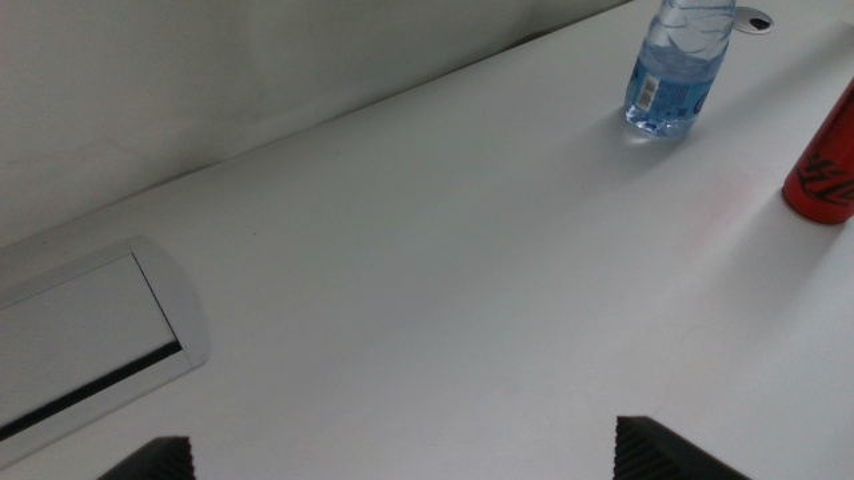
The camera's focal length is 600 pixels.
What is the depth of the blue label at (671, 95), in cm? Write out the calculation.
Physical size ≈ 6.0 cm
Endpoints: (629, 83), (702, 105)
Size in pixels = √((702 − 629)² + (105 − 83)²) = 76 px
Distance = focal length × physical size ÷ size in pixels = 600 × 6.0 ÷ 76 = 47.4 cm
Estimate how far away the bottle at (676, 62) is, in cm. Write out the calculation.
Physical size ≈ 5.9 cm
Endpoints: (640, 49), (714, 76)
Size in pixels = √((714 − 640)² + (76 − 49)²) = 79 px
Distance = focal length × physical size ÷ size in pixels = 600 × 5.9 ÷ 79 = 44.8 cm
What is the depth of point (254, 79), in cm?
44.6
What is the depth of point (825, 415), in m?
0.368
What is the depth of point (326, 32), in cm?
45.4
